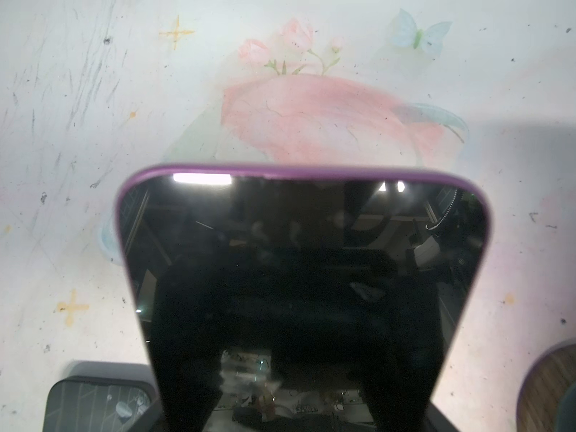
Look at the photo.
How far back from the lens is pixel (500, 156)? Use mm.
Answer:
It's 173 mm away.
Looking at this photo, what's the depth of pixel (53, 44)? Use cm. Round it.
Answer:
Roughly 23 cm.
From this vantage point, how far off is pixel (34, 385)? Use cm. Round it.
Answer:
Estimated at 16 cm.
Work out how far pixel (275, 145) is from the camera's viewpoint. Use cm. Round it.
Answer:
19 cm.
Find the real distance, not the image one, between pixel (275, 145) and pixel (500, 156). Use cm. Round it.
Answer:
Approximately 16 cm.
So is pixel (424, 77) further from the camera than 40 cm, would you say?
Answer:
no
